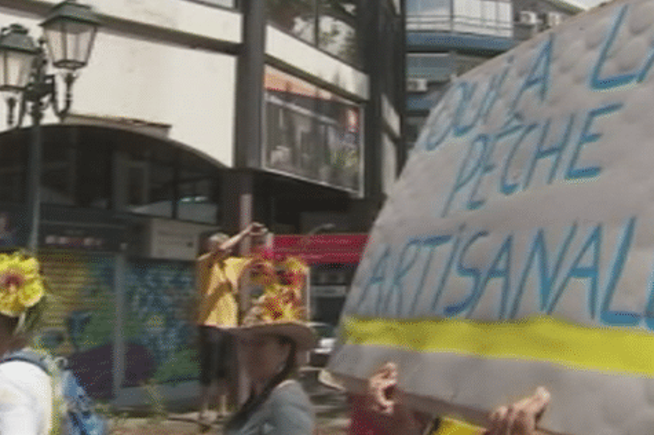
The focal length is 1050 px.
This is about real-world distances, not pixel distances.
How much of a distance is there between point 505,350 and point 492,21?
5778cm

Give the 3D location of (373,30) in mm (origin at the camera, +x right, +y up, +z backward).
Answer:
(767, 3059, -17228)

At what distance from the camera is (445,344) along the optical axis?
6.42 feet

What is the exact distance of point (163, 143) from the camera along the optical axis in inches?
588

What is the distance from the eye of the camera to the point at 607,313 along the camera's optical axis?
1543mm

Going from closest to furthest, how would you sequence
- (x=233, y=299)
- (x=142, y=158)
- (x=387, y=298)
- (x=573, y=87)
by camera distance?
(x=573, y=87) → (x=387, y=298) → (x=233, y=299) → (x=142, y=158)

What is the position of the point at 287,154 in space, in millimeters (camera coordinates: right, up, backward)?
(-536, 841, -14122)

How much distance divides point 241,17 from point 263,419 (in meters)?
10.6

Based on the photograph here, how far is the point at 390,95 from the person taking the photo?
1915cm

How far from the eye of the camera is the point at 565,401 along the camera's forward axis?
5.08 ft

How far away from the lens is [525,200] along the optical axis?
6.20 ft

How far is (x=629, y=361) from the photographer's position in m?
1.47

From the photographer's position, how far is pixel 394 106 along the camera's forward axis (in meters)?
20.1

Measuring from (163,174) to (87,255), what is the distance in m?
1.90

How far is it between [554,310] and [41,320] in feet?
6.05

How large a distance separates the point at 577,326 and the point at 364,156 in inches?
600

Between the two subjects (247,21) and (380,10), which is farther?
(380,10)

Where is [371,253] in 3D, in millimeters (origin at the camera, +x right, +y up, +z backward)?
(104, -86, -2481)

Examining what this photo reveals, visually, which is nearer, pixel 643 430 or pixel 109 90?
pixel 643 430

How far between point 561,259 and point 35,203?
6779mm

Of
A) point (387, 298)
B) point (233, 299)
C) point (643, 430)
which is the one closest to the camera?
point (643, 430)

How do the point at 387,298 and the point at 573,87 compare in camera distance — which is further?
the point at 387,298

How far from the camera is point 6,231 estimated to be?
12.9m
